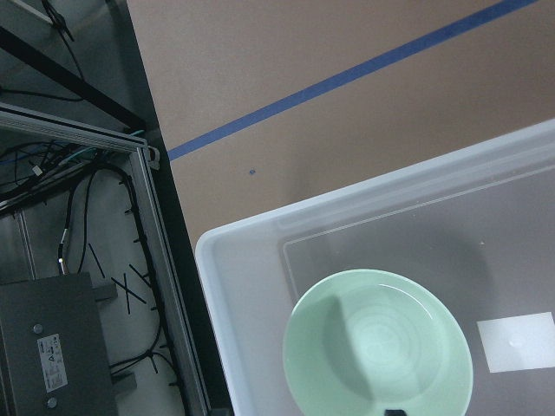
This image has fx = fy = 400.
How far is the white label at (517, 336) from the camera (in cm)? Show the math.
True size: about 3.5 cm
Edges: (515, 316), (522, 369)
Size in the image = sqrt((522 - 515)^2 + (369 - 316)^2) = 53 px
Depth = focal length * true size / size in the image = 400 * 3.5 / 53 = 26.4 cm
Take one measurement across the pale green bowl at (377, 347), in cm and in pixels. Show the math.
True size: about 11.9 cm
Edges: (284, 342), (466, 342)
Size in the image = 466 - 284 = 182 px
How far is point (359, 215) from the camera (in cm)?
30.8
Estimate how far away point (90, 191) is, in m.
1.374
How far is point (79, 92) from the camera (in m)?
1.232
